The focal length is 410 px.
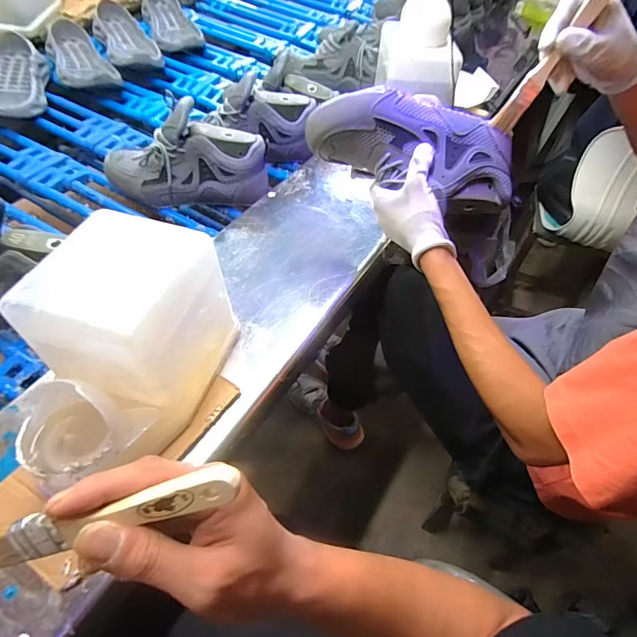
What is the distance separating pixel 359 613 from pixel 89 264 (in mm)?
368

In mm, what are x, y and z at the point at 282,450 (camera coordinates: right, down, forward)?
(-100, 387, 1197)

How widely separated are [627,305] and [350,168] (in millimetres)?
523

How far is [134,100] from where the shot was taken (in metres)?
0.97

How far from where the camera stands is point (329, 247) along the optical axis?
0.66 metres

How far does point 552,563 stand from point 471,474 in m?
0.56

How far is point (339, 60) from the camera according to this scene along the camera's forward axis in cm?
96.6

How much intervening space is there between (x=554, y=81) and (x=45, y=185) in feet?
2.67

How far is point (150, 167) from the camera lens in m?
0.72

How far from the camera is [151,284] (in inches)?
15.35

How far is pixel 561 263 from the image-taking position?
1.69 m

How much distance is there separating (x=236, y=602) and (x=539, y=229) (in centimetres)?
123.7

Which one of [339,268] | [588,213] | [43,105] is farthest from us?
[588,213]

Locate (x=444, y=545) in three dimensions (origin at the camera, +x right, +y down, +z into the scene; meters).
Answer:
(0.336, 0.604, 1.035)

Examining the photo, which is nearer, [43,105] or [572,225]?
[43,105]

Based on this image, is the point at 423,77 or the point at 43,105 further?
the point at 43,105

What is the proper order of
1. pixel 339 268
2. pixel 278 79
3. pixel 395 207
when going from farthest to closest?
pixel 278 79
pixel 339 268
pixel 395 207

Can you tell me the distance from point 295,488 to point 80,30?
1237 millimetres

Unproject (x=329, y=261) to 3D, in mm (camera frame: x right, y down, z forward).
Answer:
(19, -84, 642)

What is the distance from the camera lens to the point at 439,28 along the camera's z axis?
742 millimetres

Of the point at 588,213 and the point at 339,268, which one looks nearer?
the point at 339,268

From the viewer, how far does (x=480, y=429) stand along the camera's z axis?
0.62 meters

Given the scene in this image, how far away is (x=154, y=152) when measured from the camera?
71.3cm
